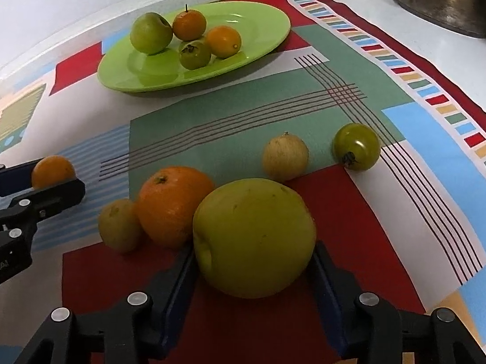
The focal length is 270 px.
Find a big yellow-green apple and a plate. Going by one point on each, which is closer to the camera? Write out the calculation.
Big yellow-green apple: at (254, 233), depth ~ 8.9 cm
Plate: at (262, 25), depth ~ 27.3 cm
Comparison: 8.9 < 27.3
Closer to the camera: big yellow-green apple
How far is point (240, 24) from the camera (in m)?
0.293
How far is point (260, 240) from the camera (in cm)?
8.9
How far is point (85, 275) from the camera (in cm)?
13.2
